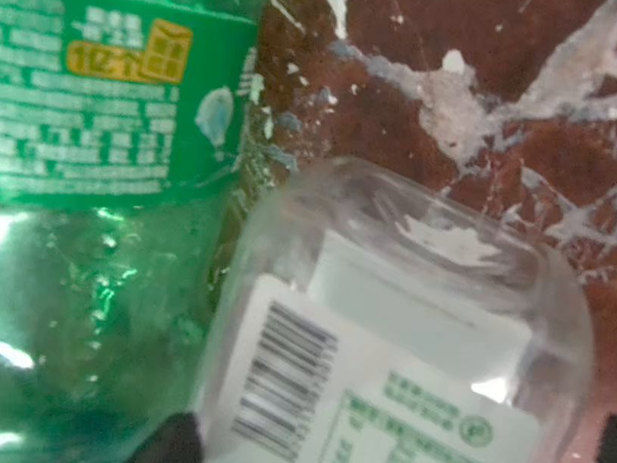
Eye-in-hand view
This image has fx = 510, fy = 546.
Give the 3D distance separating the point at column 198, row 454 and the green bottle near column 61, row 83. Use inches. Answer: ~2.5 inches
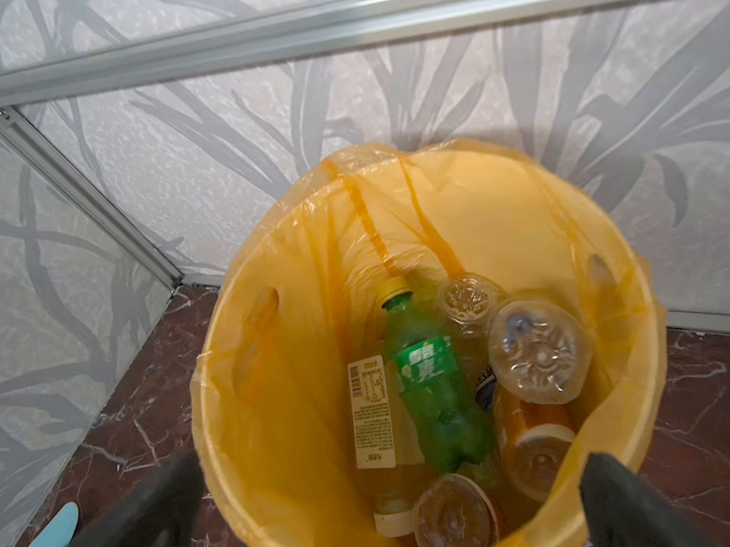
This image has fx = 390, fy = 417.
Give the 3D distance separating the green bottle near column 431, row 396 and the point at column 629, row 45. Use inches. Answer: ~12.0 inches
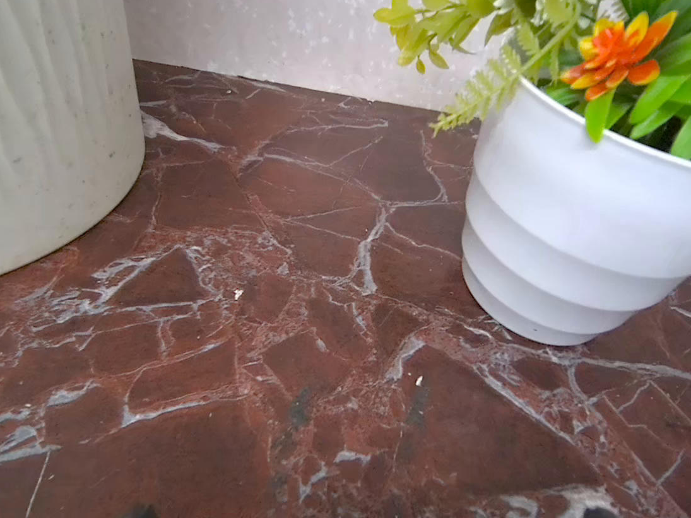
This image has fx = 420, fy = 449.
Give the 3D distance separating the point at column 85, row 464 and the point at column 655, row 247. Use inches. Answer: ~9.0 inches
